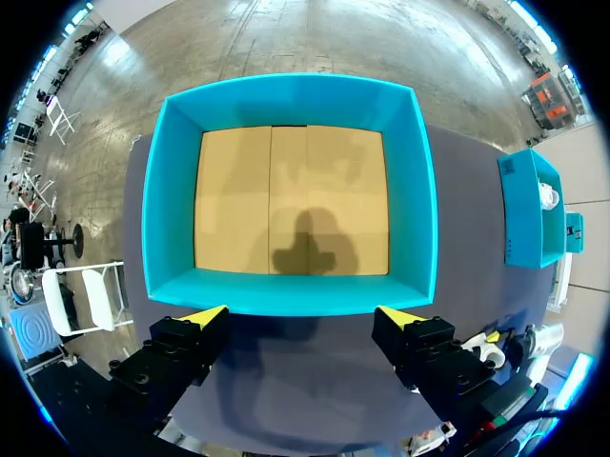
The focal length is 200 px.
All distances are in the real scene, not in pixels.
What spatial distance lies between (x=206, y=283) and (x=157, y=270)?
7.7cm

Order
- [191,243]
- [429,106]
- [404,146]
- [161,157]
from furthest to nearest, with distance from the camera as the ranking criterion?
1. [429,106]
2. [191,243]
3. [404,146]
4. [161,157]

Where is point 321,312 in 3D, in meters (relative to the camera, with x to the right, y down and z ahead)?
(0.020, 0.085, 0.204)

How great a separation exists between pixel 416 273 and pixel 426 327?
204mm

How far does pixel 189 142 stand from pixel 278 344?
0.410 metres

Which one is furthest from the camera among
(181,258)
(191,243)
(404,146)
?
(191,243)

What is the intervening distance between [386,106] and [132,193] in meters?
0.546

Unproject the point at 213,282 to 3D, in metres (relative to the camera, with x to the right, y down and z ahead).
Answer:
(-0.136, 0.074, 0.276)

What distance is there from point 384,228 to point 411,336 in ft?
0.968

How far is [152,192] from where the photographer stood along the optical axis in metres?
0.215

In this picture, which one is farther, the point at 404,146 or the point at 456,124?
the point at 456,124

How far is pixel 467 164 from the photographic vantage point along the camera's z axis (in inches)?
13.63

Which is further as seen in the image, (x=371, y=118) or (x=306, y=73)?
(x=371, y=118)

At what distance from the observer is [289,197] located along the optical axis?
338mm

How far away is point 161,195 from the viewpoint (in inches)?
9.29

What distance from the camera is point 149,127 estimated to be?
108.5cm

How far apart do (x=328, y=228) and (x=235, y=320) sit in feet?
0.793

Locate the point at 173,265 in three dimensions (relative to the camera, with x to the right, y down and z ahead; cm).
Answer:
(-20.3, 5.0, 26.7)

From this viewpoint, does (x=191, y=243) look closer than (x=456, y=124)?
Yes

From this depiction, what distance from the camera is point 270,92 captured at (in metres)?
0.239

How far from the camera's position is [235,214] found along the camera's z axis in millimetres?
338

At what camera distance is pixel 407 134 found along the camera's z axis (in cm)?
24.3

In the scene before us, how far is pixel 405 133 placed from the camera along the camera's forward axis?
24.8cm
